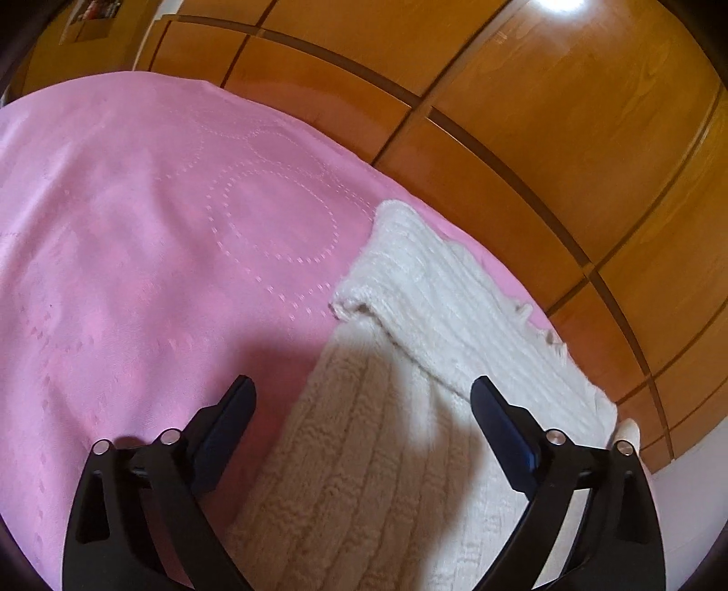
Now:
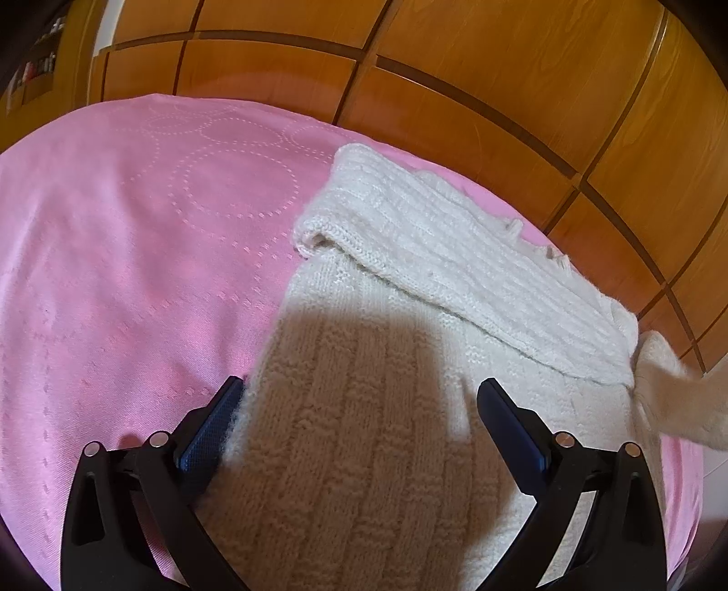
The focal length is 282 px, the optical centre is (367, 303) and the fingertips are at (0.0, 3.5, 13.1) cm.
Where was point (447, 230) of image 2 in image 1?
[472, 314]
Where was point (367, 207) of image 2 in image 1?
[408, 281]
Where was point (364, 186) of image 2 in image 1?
[409, 257]
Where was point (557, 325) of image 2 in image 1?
[547, 416]
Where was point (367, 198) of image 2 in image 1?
[410, 272]
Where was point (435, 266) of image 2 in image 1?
[459, 352]
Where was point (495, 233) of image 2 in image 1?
[508, 318]
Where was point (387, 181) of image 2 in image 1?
[428, 253]
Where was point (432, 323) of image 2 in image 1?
[446, 404]
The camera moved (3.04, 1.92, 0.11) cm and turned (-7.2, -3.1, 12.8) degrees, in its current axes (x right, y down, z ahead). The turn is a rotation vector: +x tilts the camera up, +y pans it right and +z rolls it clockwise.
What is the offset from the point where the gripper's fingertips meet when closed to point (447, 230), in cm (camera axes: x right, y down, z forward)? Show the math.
Same point in image 1: (472, 314)
Lens distortion: small
Without the rotation = (472, 314) rotated by (7.2, 3.1, -12.8) degrees = (486, 253)
Disparity in x = 486 - 447 = 39 px
Pixels from centre = 486 - 367 = 119 px
Depth = (focal length · move right - pixels from centre · move ahead) / disparity = (282 · 3.04 - 119 · 0.11) / 39 = (857.28 - 13.09) / 39 = 844.19 / 39 = 21.6 cm
Right of the camera ≈ 6.5 cm
Down from the camera ≈ -6.0 cm
Offset = (right, down, depth) - fingertips = (6.5, -6.0, 21.6) - (0.0, 3.5, 13.1) = (6.5, -9.5, 8.5) cm
If I closed now, would that point be between the fingertips? no
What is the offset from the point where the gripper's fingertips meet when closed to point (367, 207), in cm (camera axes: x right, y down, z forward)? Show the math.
Same point in image 1: (408, 281)
Lens distortion: small
Without the rotation = (408, 281) rotated by (7.2, 3.1, -12.8) degrees = (414, 234)
Disparity in x = 414 - 367 = 47 px
Pixels from centre = 414 - 367 = 47 px
Depth = (focal length · move right - pixels from centre · move ahead) / disparity = (282 · 3.04 - 47 · 0.11) / 47 = (857.28 - 5.17) / 47 = 852.11 / 47 = 18.1 cm
Right of the camera ≈ 0.0 cm
Down from the camera ≈ -6.5 cm
Offset = (right, down, depth) - fingertips = (0.0, -6.5, 18.1) - (0.0, 3.5, 13.1) = (0.0, -10.0, 5.0) cm
If I closed now, would that point be between the fingertips? no
